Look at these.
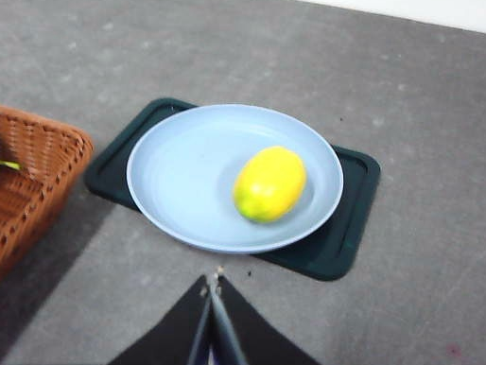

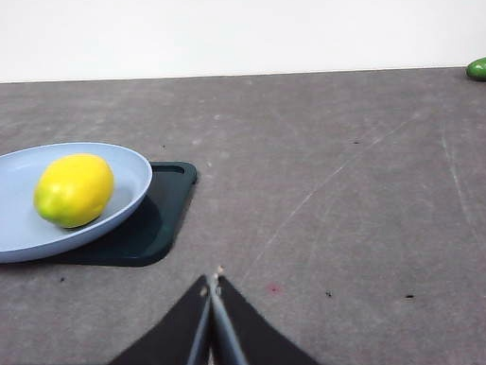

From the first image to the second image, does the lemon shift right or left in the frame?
left

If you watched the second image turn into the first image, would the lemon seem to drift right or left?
right

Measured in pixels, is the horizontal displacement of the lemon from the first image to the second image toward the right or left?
left

